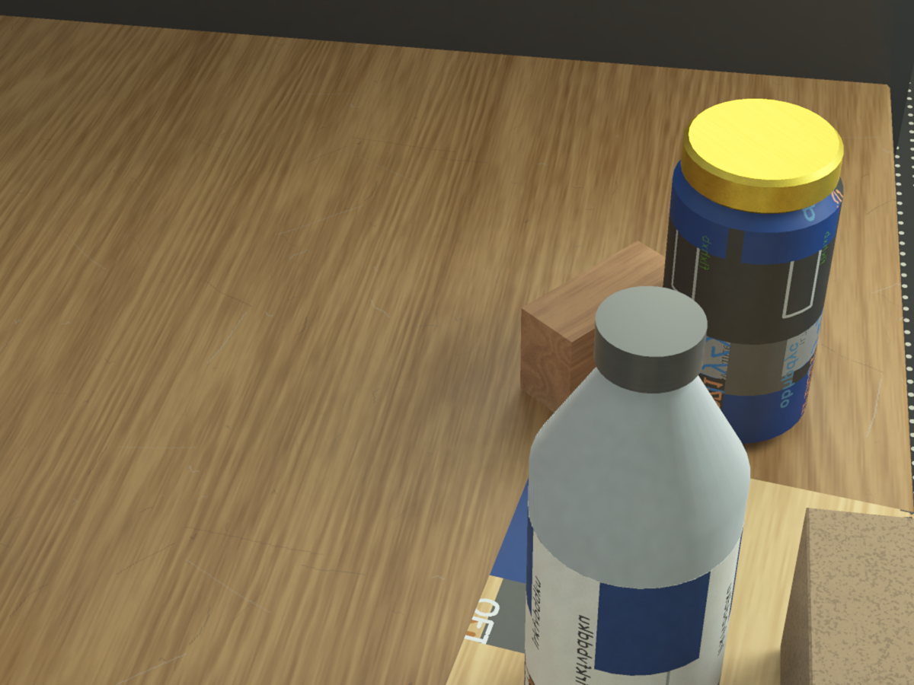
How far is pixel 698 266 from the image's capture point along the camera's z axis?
582mm

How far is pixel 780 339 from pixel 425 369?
0.160 meters

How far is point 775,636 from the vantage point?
56.0 cm

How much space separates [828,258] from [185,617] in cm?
27.5

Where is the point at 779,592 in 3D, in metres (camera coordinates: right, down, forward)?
(0.120, 0.093, 0.575)

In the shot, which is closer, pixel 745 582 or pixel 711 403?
pixel 711 403

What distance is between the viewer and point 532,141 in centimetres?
81.3

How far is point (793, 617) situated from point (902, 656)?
2.41 inches

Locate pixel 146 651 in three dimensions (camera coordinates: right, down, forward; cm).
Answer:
(-11.2, 11.2, 56.0)

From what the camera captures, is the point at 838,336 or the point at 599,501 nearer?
the point at 599,501

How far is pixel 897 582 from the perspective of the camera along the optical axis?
48.2cm

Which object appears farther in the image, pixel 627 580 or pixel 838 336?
pixel 838 336

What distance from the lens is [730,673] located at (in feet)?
1.796

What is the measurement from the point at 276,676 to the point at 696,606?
0.172m

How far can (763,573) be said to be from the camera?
0.582m

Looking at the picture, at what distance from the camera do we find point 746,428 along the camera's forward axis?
62.3 centimetres

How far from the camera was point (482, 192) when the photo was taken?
0.778 m

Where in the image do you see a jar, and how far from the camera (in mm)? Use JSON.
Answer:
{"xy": [756, 253], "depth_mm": 566}
